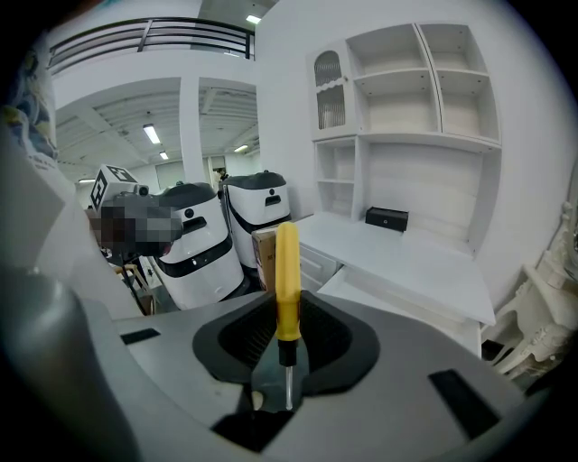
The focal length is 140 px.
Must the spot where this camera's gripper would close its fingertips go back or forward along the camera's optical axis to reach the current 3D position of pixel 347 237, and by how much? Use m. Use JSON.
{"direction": "forward", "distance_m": 0.520}

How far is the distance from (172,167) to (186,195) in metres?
5.66

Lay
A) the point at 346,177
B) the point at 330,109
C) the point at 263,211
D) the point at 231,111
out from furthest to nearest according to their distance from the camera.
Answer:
the point at 231,111 → the point at 263,211 → the point at 346,177 → the point at 330,109

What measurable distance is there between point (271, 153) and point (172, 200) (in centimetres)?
126.4

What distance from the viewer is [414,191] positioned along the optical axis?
0.61m

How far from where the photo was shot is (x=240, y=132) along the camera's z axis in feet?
12.60

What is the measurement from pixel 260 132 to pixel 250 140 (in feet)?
11.10

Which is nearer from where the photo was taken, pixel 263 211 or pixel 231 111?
pixel 263 211

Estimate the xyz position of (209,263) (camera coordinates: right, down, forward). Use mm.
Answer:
(-518, 227, 782)

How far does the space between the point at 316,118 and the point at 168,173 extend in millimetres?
6038

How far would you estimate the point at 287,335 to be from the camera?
97mm

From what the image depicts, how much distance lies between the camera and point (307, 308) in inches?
3.55

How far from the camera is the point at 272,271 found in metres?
0.99

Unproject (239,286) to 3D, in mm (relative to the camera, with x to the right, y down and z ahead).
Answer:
(-420, 485, 1029)

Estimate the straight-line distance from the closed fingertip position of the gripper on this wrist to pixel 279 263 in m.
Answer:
0.02

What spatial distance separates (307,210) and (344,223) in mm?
605

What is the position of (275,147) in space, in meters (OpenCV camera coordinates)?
(-0.184, -0.928, 1.437)

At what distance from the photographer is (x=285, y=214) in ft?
4.19

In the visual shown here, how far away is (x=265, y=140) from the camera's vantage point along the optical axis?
59.72 inches

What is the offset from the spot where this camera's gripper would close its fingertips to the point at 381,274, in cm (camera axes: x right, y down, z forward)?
(30.2, 10.1, 27.6)

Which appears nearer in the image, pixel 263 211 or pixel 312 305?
pixel 312 305

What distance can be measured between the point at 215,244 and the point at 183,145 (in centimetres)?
120.6

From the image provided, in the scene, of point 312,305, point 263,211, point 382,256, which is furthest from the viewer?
point 263,211

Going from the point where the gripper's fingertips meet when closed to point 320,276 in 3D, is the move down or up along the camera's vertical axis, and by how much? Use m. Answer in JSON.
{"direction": "down", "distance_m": 0.169}

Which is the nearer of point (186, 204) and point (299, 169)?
point (186, 204)

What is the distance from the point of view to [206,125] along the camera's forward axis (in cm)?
280.9

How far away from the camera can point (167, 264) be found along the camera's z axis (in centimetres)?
60.4
